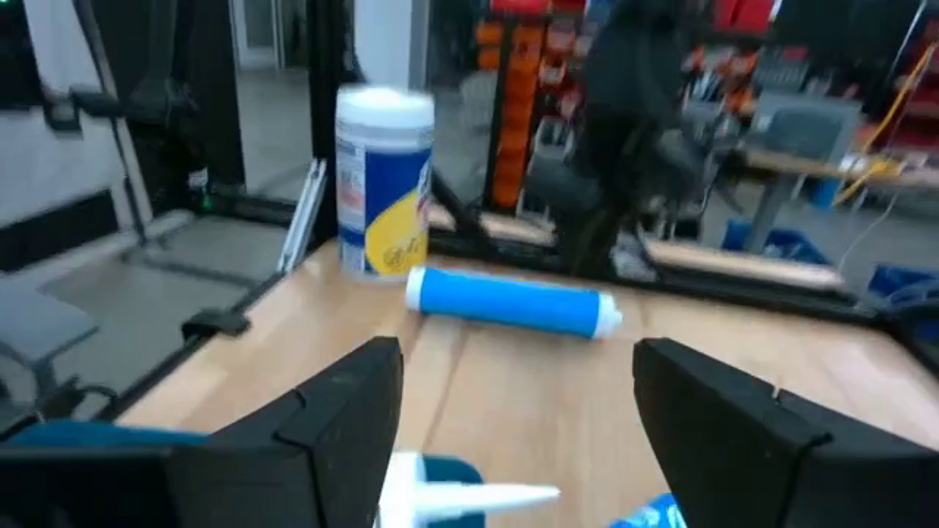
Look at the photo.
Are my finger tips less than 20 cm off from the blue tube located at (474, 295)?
no
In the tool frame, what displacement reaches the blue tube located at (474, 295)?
left by 0.9 cm / down by 14.4 cm / forward by 35.4 cm
